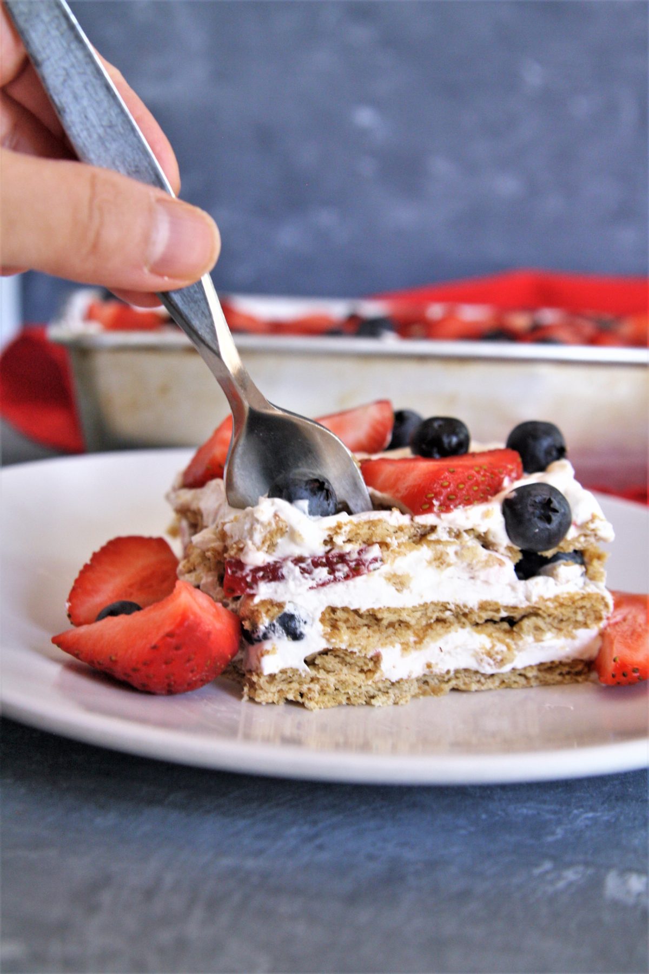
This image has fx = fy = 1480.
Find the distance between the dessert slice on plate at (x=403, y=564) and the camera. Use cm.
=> Around 28.1 cm
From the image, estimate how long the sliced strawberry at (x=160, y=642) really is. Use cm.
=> Around 3.2 cm
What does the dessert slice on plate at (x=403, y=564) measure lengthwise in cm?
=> Around 8.1 cm
